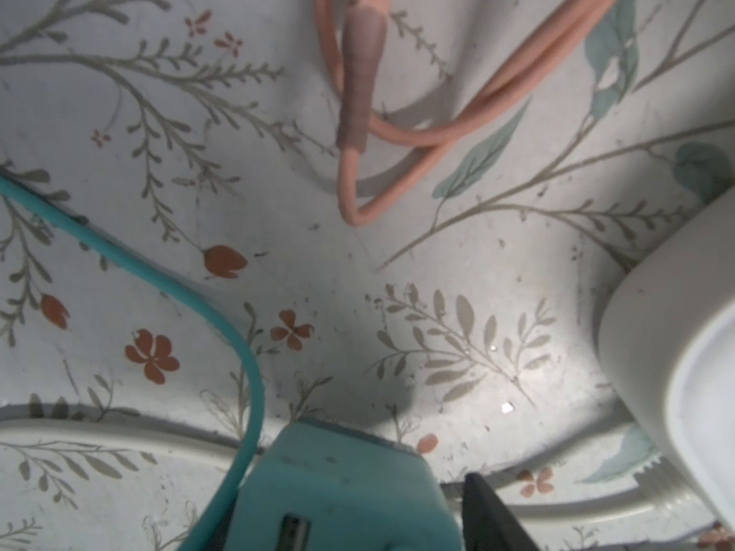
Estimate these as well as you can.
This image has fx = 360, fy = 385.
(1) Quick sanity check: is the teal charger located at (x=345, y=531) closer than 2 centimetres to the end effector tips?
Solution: Nope.
